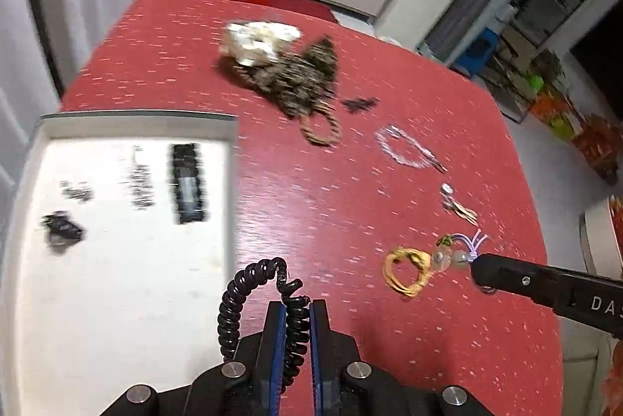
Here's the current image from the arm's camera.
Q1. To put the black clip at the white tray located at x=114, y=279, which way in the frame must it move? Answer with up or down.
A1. down

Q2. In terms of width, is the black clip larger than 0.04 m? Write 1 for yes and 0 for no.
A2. 0

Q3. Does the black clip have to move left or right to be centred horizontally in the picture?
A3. right

